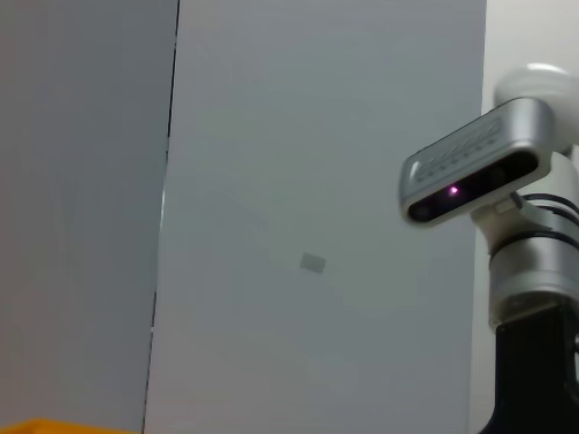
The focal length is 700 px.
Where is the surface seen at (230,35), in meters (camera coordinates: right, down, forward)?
(-0.078, -0.241, 0.925)

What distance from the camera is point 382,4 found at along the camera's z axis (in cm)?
91.6

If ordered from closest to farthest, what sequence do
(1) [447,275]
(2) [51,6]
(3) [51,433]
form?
(3) [51,433] < (2) [51,6] < (1) [447,275]

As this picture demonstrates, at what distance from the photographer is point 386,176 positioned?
89.5 centimetres

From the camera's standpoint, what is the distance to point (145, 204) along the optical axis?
86.2 centimetres

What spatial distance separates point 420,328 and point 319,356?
130mm

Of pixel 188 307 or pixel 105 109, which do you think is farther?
pixel 188 307

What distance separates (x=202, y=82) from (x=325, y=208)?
234 mm

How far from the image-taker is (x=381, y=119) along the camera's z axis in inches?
35.53

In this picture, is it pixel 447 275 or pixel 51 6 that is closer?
pixel 51 6

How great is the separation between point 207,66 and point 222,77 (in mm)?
26

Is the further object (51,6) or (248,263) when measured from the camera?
(248,263)

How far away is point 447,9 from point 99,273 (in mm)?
545

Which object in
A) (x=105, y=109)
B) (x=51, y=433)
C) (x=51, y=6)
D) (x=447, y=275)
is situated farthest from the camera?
(x=447, y=275)

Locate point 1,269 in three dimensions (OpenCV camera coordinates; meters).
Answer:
(-0.252, 0.047, 0.610)

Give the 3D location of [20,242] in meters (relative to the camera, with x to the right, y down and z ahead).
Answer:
(-0.245, 0.023, 0.633)

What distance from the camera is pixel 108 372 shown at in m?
0.791

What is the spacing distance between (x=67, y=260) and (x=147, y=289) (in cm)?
18.3

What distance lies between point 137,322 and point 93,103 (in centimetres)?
27.5

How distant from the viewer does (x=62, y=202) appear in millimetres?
693

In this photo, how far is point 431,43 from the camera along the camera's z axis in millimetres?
908

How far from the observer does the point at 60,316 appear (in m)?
0.697

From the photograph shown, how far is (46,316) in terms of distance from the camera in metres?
0.673
